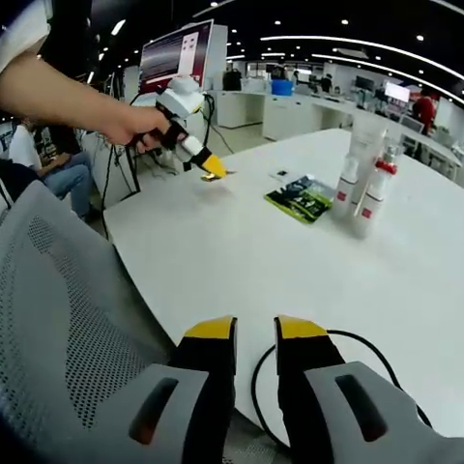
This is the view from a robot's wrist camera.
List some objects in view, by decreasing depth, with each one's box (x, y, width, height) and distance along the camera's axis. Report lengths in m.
computer monitor: [356, 76, 19, 16], 3.699 m
computer monitor: [385, 82, 25, 20], 2.926 m
white bottle: [332, 155, 27, 63], 0.296 m
white bottle: [352, 146, 45, 93], 0.280 m

